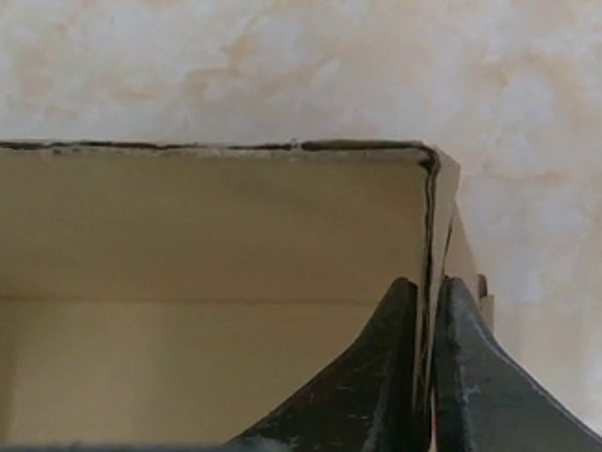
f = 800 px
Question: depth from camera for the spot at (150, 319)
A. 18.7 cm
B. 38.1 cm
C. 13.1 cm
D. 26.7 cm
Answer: B

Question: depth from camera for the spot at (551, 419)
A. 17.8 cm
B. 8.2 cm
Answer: B

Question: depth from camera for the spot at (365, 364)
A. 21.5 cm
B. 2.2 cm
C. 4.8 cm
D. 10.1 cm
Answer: D

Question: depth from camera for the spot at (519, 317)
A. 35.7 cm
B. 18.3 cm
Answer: A

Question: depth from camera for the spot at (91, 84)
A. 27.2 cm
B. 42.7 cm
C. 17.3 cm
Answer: B

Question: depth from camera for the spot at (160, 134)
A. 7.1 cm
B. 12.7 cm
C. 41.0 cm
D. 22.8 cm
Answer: C

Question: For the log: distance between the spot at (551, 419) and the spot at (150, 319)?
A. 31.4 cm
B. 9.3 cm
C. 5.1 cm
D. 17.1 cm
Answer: A

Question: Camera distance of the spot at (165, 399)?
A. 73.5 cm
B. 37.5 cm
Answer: B

